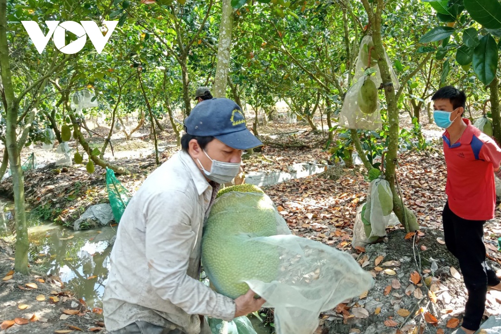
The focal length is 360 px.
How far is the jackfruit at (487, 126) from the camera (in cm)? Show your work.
Edge pixels: (488, 118), (488, 135)
True size ≈ 14.6 cm
Apparent size = 135 - 118 = 17 px
Depth = focal length × true size / apparent size = 360 × 14.6 / 17 = 309.2 cm
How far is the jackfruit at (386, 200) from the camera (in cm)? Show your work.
Edge pixels: (380, 185), (387, 215)
True size ≈ 23.0 cm
Apparent size = √((387 - 380)² + (215 - 185)²) = 31 px
Depth = focal length × true size / apparent size = 360 × 23.0 / 31 = 267.1 cm
